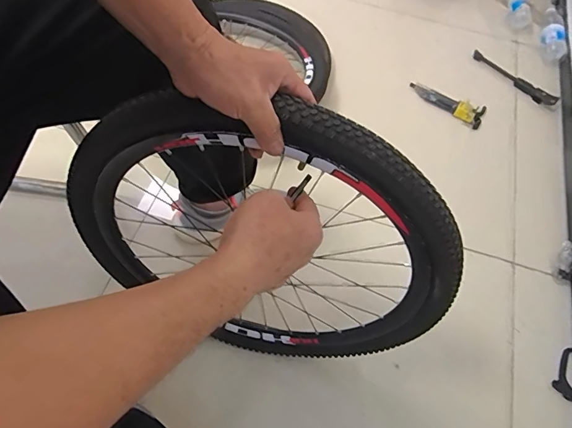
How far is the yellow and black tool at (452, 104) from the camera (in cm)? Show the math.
Edge pixels: (409, 85), (486, 111)
Actual size across the line of sight ~ 21.9 cm
Apparent size = sqrt((486 - 409)**2 + (111 - 85)**2) = 81 px
Focal length ~ 420 px
Depth = focal length * actual size / apparent size = 420 * 21.9 / 81 = 113.6 cm
